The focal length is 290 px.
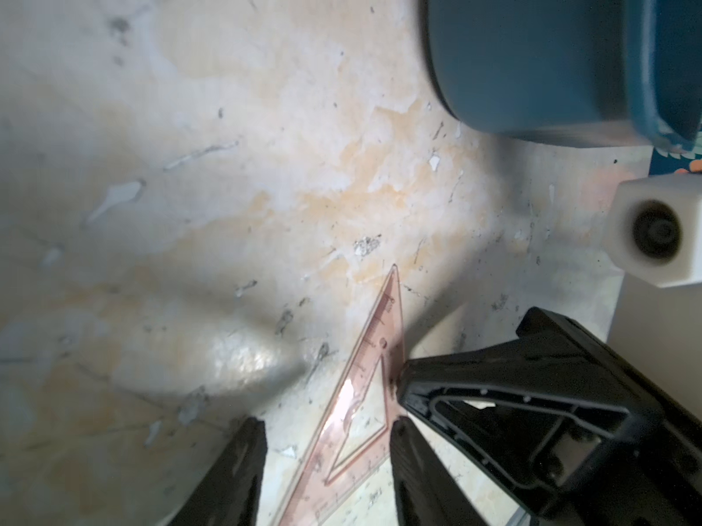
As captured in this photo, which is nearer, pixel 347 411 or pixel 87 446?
pixel 87 446

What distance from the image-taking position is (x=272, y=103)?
3.21 inches

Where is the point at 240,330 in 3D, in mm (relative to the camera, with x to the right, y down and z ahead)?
(-33, 19, 85)

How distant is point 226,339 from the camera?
0.270 ft

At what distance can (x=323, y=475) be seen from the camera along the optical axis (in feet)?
0.376

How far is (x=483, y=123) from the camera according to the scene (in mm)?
127

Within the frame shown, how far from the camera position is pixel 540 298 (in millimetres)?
245

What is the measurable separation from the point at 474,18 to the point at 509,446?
161mm

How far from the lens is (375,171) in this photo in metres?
0.110

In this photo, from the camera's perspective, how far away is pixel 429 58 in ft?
0.391

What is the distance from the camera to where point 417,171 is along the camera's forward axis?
12.5cm

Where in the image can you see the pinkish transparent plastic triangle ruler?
[345,391]

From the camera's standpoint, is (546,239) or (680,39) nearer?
(680,39)

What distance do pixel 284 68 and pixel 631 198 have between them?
124 millimetres

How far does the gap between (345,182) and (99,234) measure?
70mm

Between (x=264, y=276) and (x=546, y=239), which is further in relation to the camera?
(x=546, y=239)

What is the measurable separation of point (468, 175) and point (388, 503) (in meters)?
0.158

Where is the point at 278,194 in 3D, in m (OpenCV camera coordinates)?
(-0.022, -0.019, 0.086)
